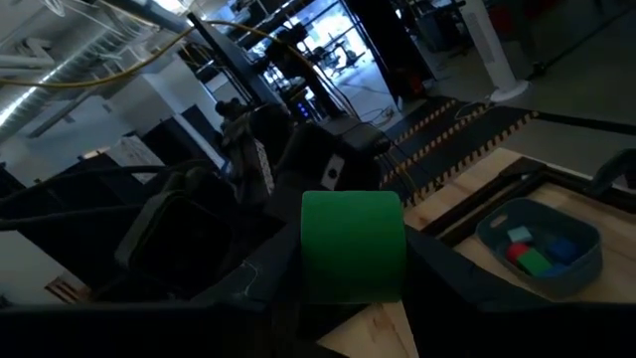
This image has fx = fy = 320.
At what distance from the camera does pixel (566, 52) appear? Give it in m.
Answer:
Maybe 2.70 metres.
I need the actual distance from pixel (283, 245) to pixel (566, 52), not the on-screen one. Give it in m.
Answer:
I'd say 3.51 metres.
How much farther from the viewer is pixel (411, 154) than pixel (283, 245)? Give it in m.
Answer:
Looks like 2.75 metres.
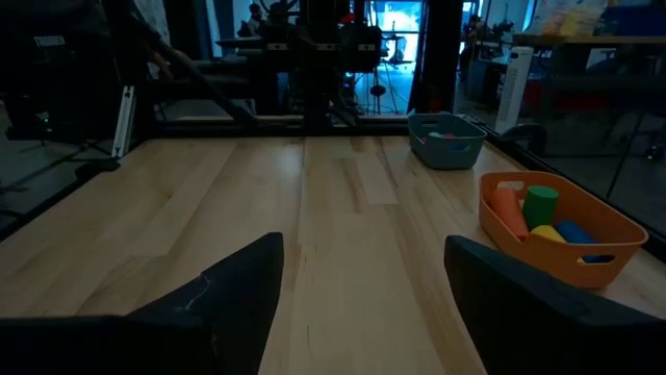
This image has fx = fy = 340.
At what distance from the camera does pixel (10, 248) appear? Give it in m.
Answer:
Maybe 0.37 metres.
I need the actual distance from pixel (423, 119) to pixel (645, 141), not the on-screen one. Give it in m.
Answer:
I'd say 3.68 metres.
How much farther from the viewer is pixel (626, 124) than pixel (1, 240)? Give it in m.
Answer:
Looks like 2.87 metres.
